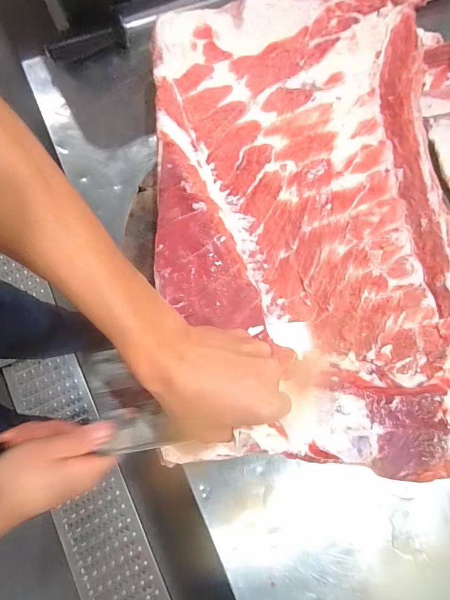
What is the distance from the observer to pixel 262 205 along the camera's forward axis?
1.244 ft

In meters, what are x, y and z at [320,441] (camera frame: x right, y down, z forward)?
(0.082, 0.123, 0.301)

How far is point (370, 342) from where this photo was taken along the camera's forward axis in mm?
361

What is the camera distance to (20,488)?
26.6 centimetres

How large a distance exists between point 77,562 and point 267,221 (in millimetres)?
1221

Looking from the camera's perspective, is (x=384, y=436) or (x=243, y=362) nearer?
(x=243, y=362)

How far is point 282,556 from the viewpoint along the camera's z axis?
0.416m

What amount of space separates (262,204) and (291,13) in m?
0.239

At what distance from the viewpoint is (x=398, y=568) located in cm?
42.7

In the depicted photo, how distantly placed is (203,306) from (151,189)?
0.184 meters

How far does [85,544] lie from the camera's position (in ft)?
3.442

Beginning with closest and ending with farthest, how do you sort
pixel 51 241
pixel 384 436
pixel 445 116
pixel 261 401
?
pixel 51 241 → pixel 261 401 → pixel 384 436 → pixel 445 116

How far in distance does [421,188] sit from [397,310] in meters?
0.137

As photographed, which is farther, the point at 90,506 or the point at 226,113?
the point at 90,506

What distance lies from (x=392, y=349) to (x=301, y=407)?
0.117m

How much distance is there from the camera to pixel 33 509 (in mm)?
272

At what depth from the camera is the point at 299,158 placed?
0.387m

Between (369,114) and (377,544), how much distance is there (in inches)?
20.48

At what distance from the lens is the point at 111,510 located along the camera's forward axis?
1.077 m

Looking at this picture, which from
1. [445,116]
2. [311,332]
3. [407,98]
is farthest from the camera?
[445,116]

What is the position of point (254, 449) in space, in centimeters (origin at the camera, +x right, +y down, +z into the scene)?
(2.8, 14.6, 33.5)

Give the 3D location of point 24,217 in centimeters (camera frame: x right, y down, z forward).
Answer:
(-10.7, -4.4, 18.1)

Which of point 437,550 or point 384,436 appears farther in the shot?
point 437,550
